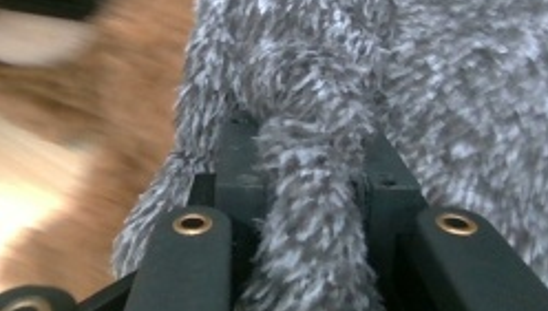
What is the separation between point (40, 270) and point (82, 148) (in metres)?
0.06

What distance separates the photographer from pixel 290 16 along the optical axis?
0.10 metres

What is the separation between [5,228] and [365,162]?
0.595 ft

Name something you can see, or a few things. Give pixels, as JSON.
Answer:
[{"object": "grey knit cloth", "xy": [451, 51]}]

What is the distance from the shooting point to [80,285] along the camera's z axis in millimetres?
197

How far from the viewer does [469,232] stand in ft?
0.23

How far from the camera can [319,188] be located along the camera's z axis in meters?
0.08

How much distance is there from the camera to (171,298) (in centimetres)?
5.8

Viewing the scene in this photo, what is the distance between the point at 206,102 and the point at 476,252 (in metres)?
0.06

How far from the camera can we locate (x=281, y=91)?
0.09 metres

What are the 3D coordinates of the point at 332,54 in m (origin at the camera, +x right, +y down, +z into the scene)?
(0.011, -0.020, 0.093)

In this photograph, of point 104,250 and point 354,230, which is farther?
point 104,250

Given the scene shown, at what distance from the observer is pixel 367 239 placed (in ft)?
0.26

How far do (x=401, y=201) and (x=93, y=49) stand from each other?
134 mm

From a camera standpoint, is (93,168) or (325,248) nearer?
(325,248)

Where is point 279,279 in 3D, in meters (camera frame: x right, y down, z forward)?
(0.001, 0.018, 0.073)

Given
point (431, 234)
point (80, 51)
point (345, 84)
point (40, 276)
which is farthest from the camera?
point (40, 276)

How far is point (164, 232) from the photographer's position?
7.0cm
